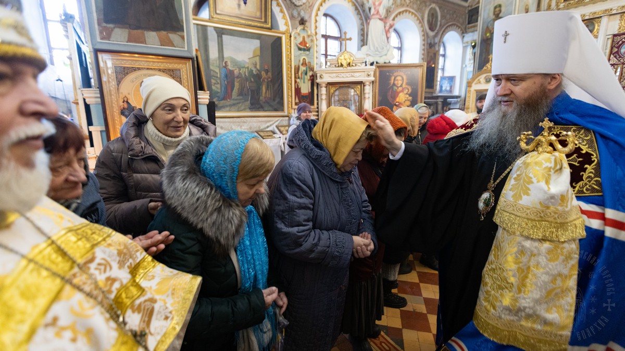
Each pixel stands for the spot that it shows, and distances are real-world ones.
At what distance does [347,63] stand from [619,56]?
816cm

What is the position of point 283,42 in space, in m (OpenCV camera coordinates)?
(-1.08, -4.87, 10.62)

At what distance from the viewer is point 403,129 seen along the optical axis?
293 centimetres

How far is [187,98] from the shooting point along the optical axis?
2193 mm

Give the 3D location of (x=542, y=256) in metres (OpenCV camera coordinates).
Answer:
(0.97, 0.34, 1.22)

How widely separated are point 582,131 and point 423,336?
2.14 m

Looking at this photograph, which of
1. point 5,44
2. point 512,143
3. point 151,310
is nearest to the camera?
point 5,44

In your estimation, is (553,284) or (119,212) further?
(119,212)

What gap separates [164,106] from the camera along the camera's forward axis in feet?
6.68

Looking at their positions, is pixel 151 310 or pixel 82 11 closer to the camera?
pixel 151 310

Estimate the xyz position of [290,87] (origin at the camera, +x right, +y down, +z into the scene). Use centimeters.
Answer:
(-83, -340, 1116)

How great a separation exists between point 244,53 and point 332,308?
33.3 ft

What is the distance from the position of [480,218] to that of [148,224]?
1.92m

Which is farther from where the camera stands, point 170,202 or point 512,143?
point 512,143

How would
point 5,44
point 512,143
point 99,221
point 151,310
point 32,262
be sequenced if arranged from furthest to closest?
point 512,143 > point 99,221 > point 151,310 > point 32,262 > point 5,44

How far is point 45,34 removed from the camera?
51cm

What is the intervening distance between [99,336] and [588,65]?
232 cm

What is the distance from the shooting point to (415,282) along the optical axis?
3607 mm

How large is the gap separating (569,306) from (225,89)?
10484mm

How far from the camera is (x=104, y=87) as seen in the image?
17.7 feet

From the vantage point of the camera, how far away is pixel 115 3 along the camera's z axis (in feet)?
18.3

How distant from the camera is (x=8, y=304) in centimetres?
44

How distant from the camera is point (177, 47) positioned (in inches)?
238
